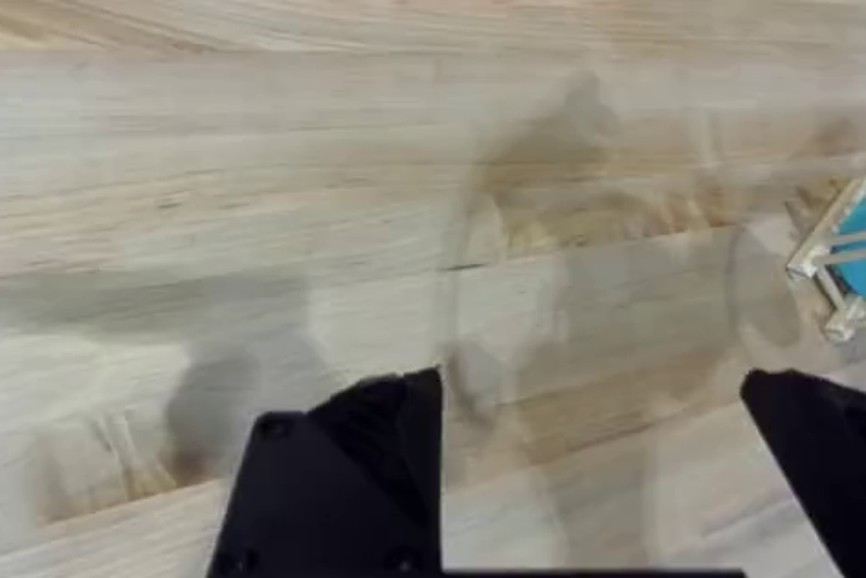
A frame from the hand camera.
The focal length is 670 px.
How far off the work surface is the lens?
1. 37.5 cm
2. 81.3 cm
1
